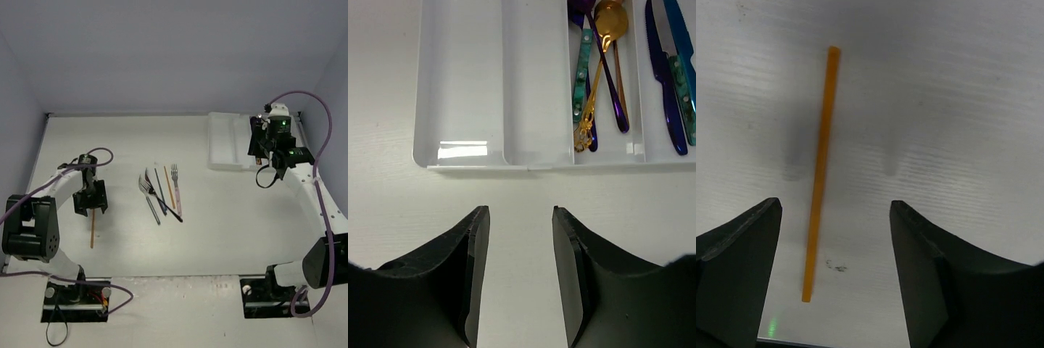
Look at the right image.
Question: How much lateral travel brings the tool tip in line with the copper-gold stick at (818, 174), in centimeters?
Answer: It's 0.9 centimetres to the left.

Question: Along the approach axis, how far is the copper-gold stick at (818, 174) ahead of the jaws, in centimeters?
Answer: 1.7 centimetres more.

